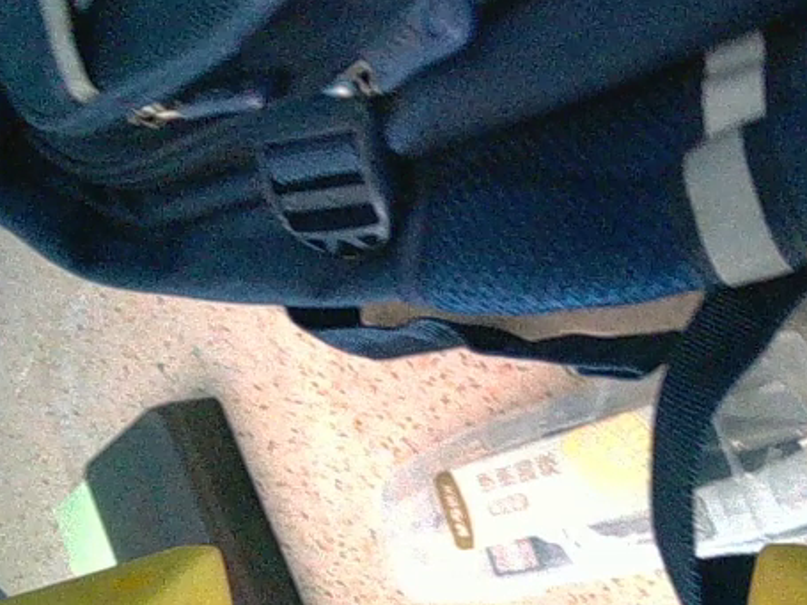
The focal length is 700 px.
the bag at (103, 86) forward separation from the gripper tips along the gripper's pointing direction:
129 millimeters
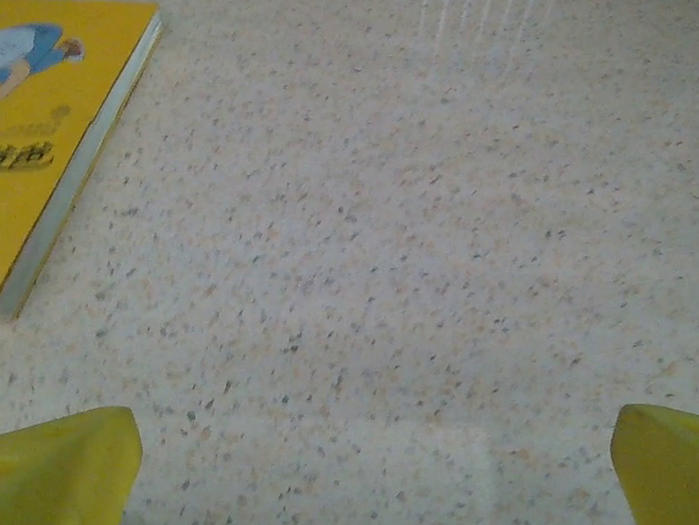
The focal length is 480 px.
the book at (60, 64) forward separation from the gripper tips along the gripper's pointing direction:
204 millimeters
